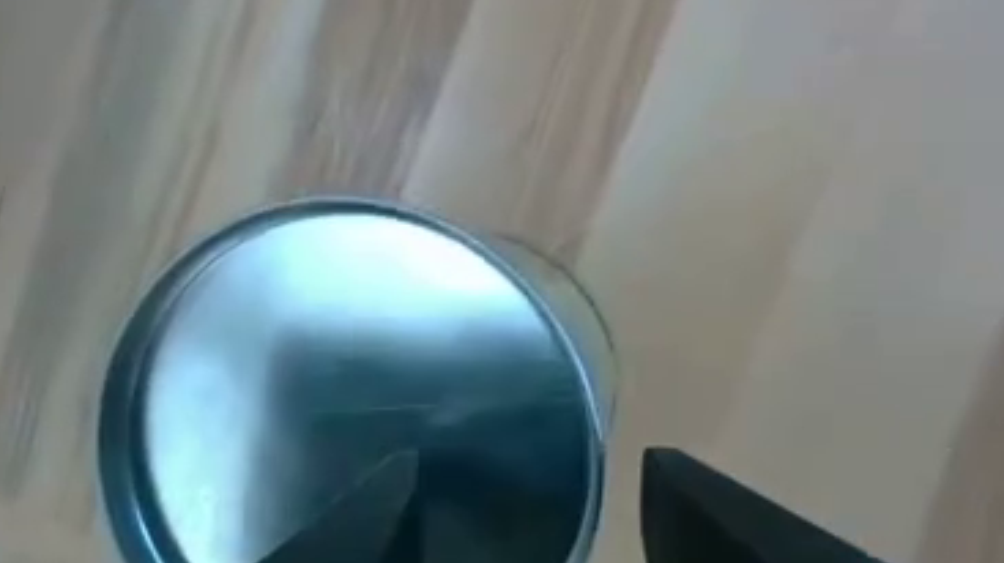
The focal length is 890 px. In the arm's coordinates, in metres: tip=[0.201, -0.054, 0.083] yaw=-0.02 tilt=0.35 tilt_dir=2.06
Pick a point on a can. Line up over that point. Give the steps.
Can: at (354, 427)
Where the gripper would land: (536, 477)
Gap right in the image ≈ -0.025 m
Gap up in the image ≈ 0.006 m
Image right, in the arm's axes = (cos(yaw), sin(yaw)) = (cos(-0.02), sin(-0.02)) = (1.000, -0.020)
Image up, in the arm's axes = (-sin(yaw), cos(yaw)) = (0.020, 1.000)
Move = gap right × image right + gap up × image up = -0.025 × (1.000, -0.020) + 0.006 × (0.020, 1.000) = (-0.025, 0.007) m
Target = tip + move = (0.201, -0.054) + (-0.025, 0.007) = (0.176, -0.047) m
Length of the move = √((-0.025)² + 0.007²) = 0.026 m
Lined up to begin with (within 0.02 m)? 0.026 ≥ 0.02, so no
